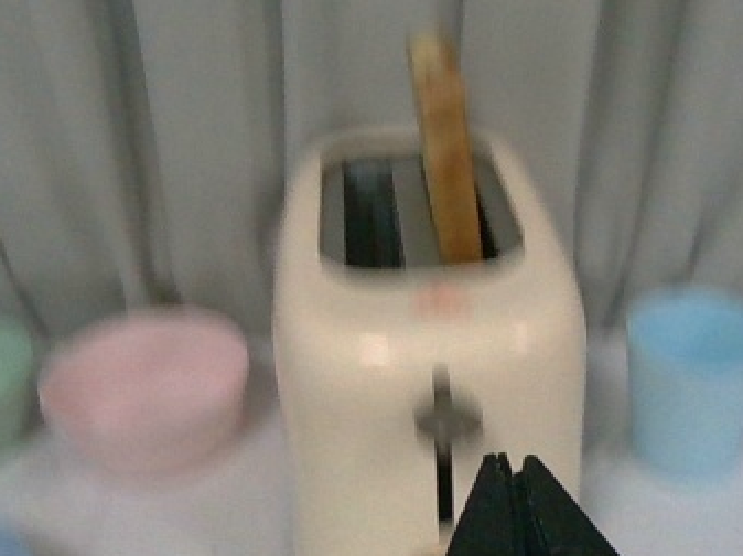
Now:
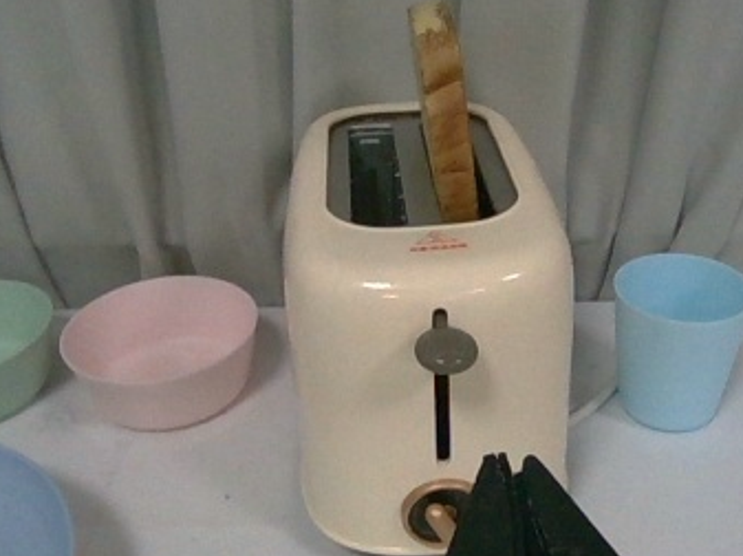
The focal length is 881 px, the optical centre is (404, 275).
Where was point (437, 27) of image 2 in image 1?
[436, 65]
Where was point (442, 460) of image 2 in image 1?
[443, 524]
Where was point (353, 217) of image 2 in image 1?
[348, 258]
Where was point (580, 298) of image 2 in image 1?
[589, 330]
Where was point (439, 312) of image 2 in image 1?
[440, 368]
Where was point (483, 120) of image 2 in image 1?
[487, 153]
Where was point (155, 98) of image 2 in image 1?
[139, 124]
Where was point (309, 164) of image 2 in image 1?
[302, 204]
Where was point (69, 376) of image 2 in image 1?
[50, 422]
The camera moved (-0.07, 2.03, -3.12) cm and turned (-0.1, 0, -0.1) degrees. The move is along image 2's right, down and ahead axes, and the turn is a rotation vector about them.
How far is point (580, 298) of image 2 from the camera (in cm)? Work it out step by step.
Same point in image 1: (589, 330)
Lens distortion: small
Corrected for the turn = (589, 330) rotated by (0.1, 0, 0.1) degrees = (589, 329)
Disparity in y = 329 - 298 = 31 px
Pixels from centre = 329 - 275 = 54 px
Depth = (focal length × move down - pixels from centre × move ahead) / disparity = (881 × 2.03 - 54 × (-3.12)) / 31 = (1788.43 - (-168.48)) / 31 = 1956.91 / 31 = 63.1 cm
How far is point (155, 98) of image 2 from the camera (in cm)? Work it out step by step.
Same point in image 1: (139, 124)
Lens distortion: small
Corrected for the turn = (139, 124) rotated by (0.1, 0, 0.1) degrees = (139, 122)
Disparity in y = 122 - 98 = 24 px
Pixels from centre = 122 - 275 = -153 px
Depth = (focal length × move down - pixels from centre × move ahead) / disparity = (881 × 2.03 - (-153) × (-3.12)) / 24 = (1788.43 - 477.36) / 24 = 1311.07 / 24 = 54.6 cm
